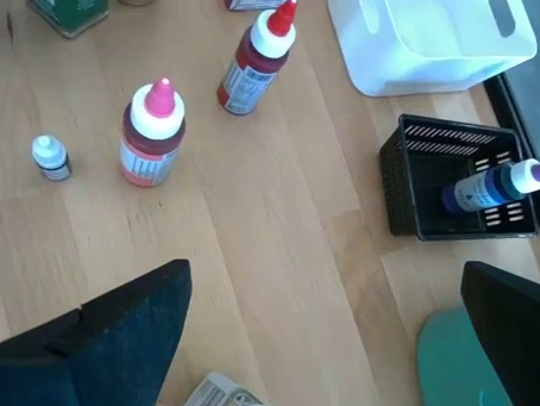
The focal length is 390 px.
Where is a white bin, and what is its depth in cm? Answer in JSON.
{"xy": [439, 42], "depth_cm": 45.9}
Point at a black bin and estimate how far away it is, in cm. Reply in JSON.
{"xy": [429, 187], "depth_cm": 40.4}
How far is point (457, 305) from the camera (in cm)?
38.7
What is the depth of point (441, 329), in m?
0.33
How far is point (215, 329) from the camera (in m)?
0.29
